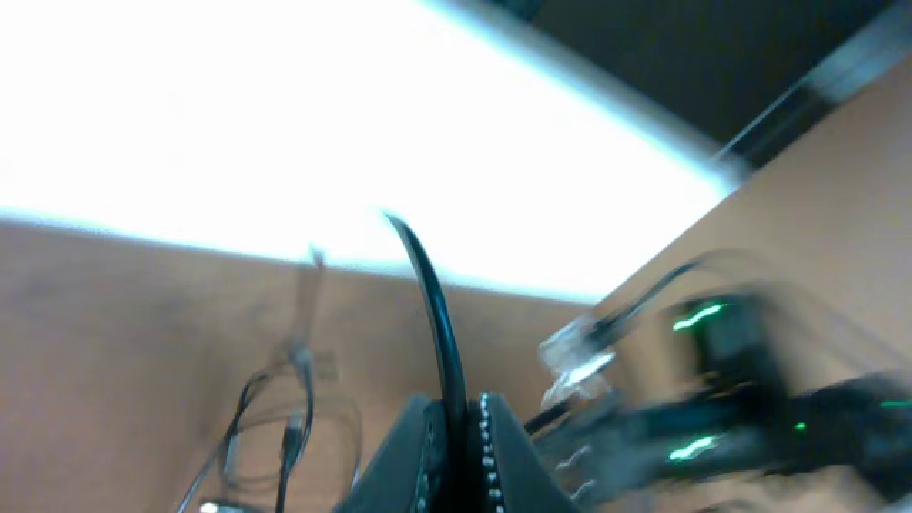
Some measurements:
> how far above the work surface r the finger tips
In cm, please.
41
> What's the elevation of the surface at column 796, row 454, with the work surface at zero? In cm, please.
37
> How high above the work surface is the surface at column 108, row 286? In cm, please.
0
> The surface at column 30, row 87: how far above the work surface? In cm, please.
14
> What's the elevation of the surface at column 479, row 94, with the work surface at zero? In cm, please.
30
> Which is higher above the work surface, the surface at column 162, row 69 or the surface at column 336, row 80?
surface at column 336, row 80
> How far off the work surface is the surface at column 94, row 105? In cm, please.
14
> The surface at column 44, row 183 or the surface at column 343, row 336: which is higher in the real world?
surface at column 44, row 183
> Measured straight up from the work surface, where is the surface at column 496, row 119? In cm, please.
28
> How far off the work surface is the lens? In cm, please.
49
